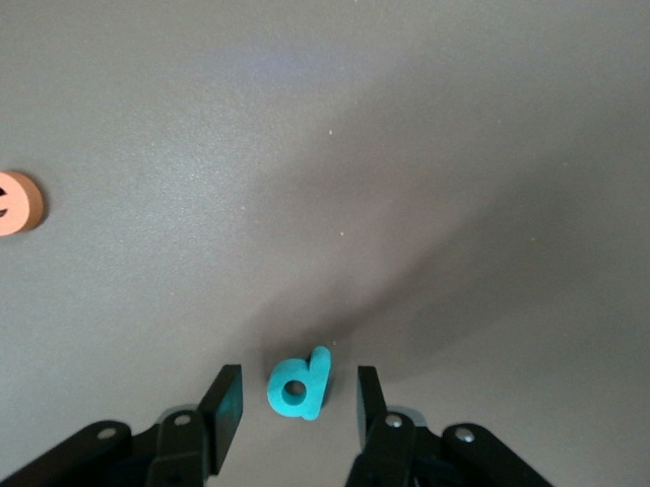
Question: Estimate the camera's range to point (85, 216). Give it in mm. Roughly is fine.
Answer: 164

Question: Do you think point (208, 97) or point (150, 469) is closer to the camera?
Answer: point (150, 469)

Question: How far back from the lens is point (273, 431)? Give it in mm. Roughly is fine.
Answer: 180

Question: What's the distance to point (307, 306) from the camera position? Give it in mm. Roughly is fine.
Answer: 169

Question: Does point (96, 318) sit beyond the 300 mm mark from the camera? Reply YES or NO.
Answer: NO

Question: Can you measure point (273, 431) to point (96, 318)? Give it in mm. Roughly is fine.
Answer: 94

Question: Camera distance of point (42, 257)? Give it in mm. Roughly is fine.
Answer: 168

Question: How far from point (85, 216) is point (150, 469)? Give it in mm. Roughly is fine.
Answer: 117

